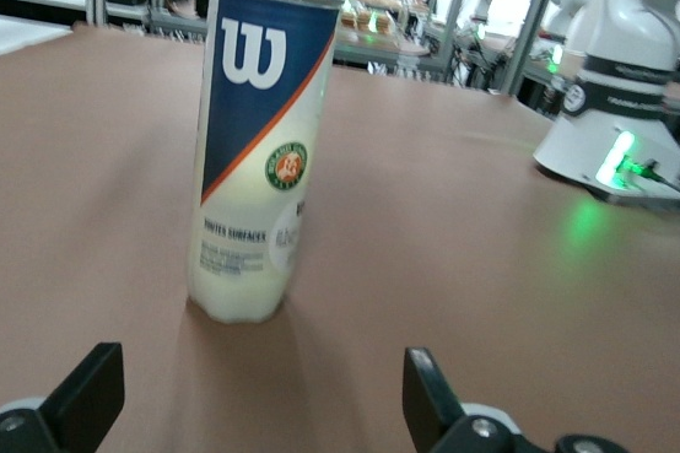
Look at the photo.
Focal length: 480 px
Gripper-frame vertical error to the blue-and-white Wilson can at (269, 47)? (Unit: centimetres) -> The gripper should go 12.8cm up.
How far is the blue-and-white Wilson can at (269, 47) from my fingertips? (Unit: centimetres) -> 15.2cm, roughly.
